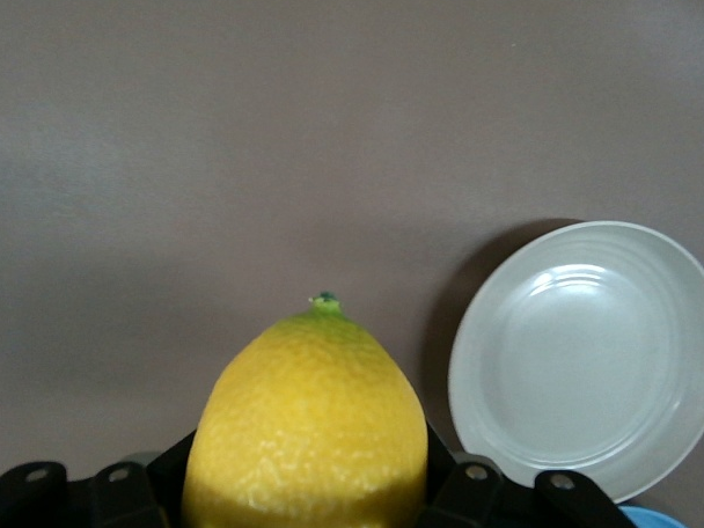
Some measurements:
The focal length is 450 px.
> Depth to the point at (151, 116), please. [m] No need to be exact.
Approx. 0.26 m
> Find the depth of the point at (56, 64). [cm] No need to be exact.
Approx. 25 cm
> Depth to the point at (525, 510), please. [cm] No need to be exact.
Approx. 10 cm
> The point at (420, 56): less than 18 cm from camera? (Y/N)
N
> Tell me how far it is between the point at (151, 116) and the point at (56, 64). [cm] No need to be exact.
Approx. 6 cm
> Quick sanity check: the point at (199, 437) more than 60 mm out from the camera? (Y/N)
Y
